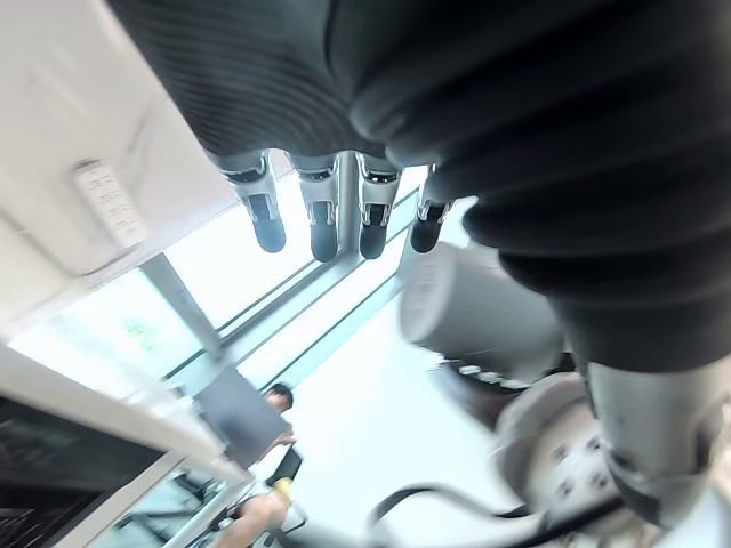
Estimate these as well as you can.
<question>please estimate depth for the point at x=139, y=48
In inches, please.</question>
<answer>about 3 in</answer>
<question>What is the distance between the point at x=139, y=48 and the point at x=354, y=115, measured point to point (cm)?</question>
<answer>about 5 cm</answer>
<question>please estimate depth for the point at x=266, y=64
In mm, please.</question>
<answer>about 68 mm</answer>
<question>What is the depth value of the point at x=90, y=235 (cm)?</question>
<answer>about 73 cm</answer>
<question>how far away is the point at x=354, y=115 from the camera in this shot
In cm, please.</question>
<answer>about 7 cm</answer>
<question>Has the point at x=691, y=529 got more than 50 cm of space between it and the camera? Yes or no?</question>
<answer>no</answer>
